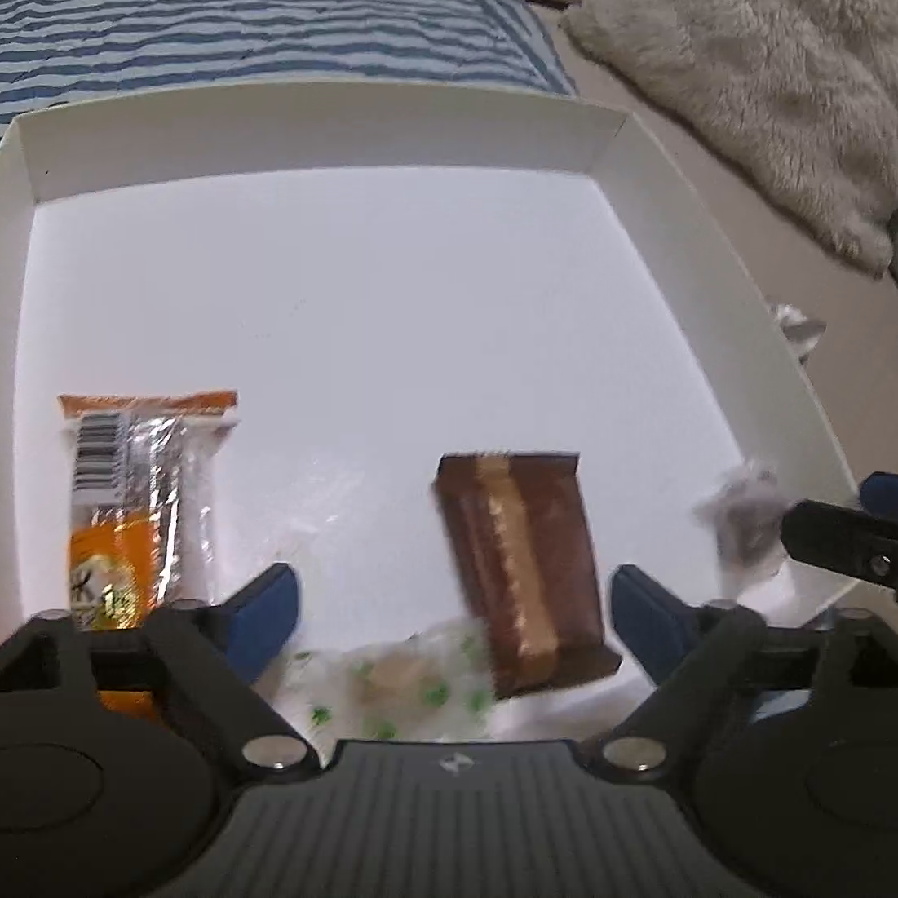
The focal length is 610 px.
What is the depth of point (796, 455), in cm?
24.5
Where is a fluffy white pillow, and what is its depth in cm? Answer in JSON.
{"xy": [820, 15], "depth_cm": 31.5}
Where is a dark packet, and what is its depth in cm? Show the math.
Position in the image: (517, 524)
Endpoints: (502, 454), (552, 687)
Size in the image = sqrt((552 - 502)^2 + (687 - 454)^2) = 238 px
Real size: about 8.4 cm
Depth = focal length * real size / size in the image = 610 * 8.4 / 238 = 21.5 cm
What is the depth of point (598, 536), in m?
0.229
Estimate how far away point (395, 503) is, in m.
0.211
